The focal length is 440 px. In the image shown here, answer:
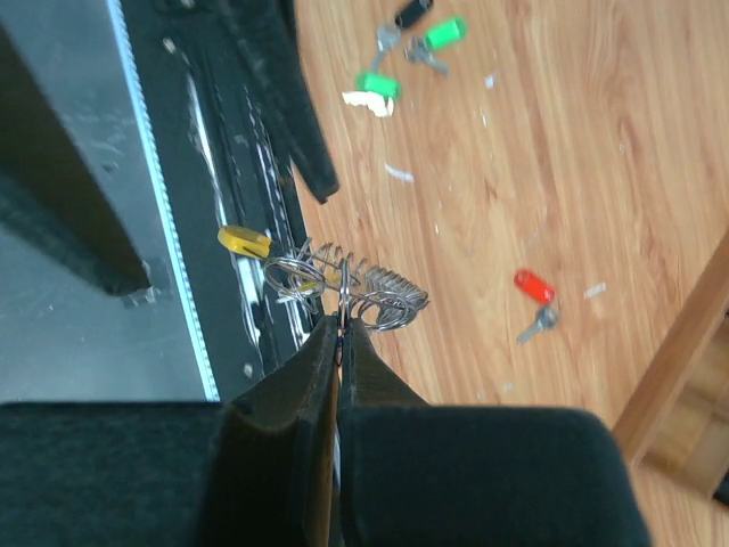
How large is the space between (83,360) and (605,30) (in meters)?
0.67

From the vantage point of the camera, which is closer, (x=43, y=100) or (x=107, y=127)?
(x=43, y=100)

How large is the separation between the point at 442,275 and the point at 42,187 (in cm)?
43.1

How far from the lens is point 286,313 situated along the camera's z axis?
480 millimetres

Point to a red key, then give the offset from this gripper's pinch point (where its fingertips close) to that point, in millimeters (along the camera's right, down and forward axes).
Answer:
(533, 294), offset (193, 6, 329)

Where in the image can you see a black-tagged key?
[410, 15]

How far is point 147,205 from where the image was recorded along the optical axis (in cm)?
46.9

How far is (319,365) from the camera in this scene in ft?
0.33

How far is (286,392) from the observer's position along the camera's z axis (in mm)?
84

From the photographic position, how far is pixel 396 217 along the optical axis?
476 mm

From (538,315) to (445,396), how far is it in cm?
13.4

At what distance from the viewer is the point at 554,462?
31 mm

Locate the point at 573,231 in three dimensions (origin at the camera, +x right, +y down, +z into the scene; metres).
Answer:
(0.231, -0.042, 0.479)

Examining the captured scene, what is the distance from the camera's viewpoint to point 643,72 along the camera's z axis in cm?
47.0

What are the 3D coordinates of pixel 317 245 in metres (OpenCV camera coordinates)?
(-0.047, -0.027, 0.476)

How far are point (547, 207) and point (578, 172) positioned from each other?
50 millimetres

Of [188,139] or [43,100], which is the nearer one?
[43,100]

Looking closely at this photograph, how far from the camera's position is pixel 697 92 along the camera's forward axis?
47.2 centimetres
